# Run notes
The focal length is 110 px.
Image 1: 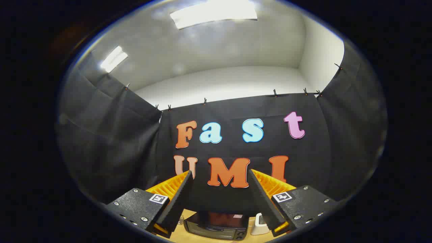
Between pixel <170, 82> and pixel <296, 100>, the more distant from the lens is pixel <170, 82>.
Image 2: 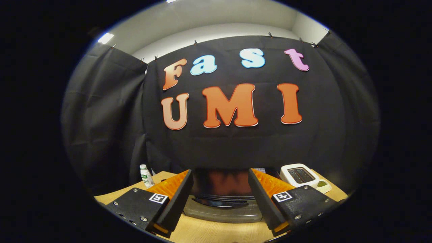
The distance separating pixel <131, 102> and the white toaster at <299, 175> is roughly four feet.
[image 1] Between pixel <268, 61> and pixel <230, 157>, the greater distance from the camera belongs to pixel <268, 61>.
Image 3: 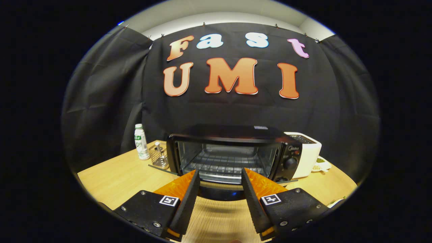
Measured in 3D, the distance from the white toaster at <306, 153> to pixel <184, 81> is three feet.
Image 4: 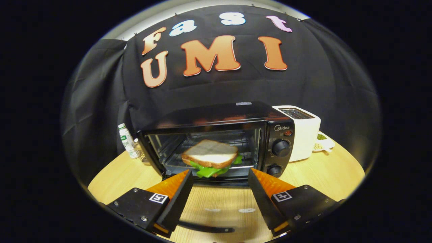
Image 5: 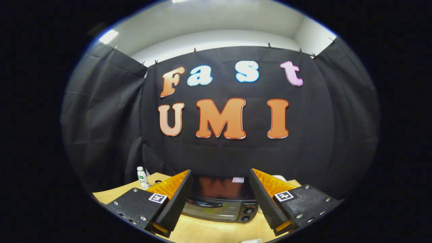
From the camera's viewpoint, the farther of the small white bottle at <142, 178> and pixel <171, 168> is pixel <171, 168>.
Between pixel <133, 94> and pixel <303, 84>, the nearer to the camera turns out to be pixel <303, 84>.
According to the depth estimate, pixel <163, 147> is three feet from the camera.
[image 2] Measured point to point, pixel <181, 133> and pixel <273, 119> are two feet apart.
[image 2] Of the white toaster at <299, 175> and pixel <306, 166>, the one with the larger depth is pixel <306, 166>.
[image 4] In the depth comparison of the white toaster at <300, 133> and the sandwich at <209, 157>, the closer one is the sandwich.
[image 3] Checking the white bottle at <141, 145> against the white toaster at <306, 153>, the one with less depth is the white toaster.
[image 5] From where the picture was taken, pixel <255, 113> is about two feet away.
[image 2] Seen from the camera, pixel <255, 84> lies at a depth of two feet.
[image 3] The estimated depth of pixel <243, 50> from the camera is two feet.
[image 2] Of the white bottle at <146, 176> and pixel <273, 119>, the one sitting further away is pixel <273, 119>.
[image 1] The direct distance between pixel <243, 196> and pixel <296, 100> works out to four feet.
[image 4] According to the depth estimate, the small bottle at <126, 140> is one foot from the camera.
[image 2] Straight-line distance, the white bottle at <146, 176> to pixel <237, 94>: two feet.
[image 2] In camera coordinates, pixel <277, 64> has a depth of two feet.
